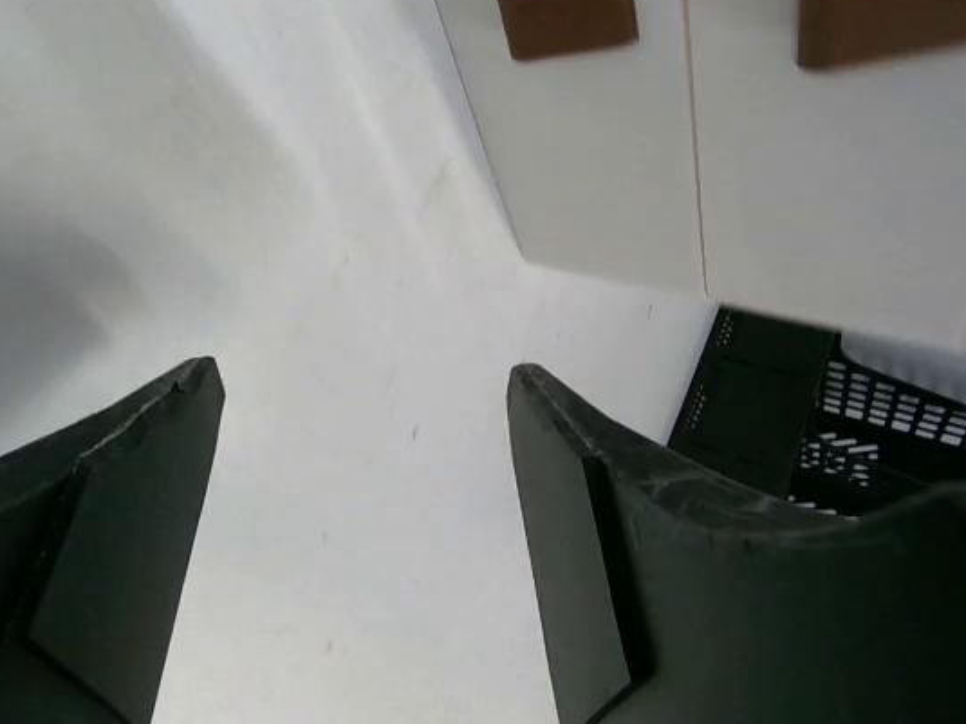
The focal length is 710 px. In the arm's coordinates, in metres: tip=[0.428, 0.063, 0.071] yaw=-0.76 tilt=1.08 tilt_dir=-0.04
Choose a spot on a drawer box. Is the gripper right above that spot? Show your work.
Drawer box: at (690, 165)
Where the gripper would land: (207, 334)
Offset right in the image ≈ 0.120 m
Offset up in the image ≈ 0.037 m
Image right, in the arm's axes = (cos(yaw), sin(yaw)) = (cos(-0.76), sin(-0.76)) = (0.725, -0.689)
Image up, in the arm's axes = (-sin(yaw), cos(yaw)) = (0.689, 0.725)
Move = offset right × image right + offset up × image up = 0.120 × (0.725, -0.689) + 0.037 × (0.689, 0.725) = (0.112, -0.056) m
New position = tip + move = (0.428, 0.063) + (0.112, -0.056) = (0.540, 0.007) m
Length of the move = √(0.112² + (-0.056)²) = 0.125 m
Lined up (within 0.02 m)? 0.125 ≥ 0.02, so no
